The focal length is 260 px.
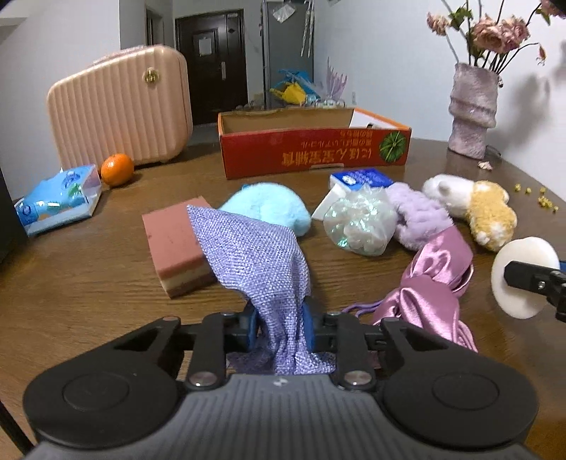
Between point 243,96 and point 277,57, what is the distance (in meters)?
1.92

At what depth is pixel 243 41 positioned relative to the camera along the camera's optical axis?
358.5 centimetres

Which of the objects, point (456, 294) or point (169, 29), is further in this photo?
point (169, 29)

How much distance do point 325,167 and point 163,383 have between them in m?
0.40

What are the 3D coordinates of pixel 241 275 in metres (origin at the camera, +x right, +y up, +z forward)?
(-0.020, -0.020, 0.134)

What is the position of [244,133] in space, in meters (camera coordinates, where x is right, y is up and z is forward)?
(-0.053, 0.145, 0.352)

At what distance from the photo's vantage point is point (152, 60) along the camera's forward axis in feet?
1.15

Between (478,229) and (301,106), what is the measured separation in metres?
2.34

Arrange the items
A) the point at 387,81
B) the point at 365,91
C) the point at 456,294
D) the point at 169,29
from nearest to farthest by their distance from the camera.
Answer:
the point at 456,294
the point at 387,81
the point at 365,91
the point at 169,29

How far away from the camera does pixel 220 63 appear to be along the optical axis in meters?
3.75

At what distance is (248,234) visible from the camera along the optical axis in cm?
15.5

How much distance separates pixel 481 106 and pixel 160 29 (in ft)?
13.73

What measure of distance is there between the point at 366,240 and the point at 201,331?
0.557 ft

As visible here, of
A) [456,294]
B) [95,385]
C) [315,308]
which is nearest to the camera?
[95,385]

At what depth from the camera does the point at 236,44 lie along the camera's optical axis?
141.55 inches

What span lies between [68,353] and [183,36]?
4952mm

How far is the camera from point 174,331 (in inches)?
3.34

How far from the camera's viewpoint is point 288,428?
43 mm

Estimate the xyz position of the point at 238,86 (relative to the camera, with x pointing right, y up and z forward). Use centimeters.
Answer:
(-74.9, 262.7, 405.1)

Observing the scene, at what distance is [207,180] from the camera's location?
15.52 inches

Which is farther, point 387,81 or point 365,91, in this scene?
point 365,91

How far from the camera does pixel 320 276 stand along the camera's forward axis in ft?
0.73

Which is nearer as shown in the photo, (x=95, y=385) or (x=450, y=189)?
(x=95, y=385)
